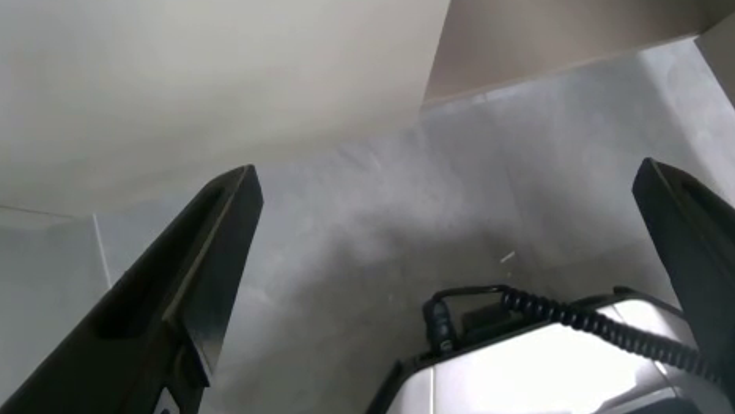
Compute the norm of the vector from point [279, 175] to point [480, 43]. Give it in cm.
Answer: Around 28.1 centimetres
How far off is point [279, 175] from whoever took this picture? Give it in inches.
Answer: Around 24.9 inches
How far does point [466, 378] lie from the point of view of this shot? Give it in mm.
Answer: Around 445 millimetres
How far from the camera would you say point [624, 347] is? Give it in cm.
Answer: Around 42.6 centimetres
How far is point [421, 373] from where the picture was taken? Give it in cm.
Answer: Around 44.5 centimetres
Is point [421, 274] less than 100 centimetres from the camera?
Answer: Yes
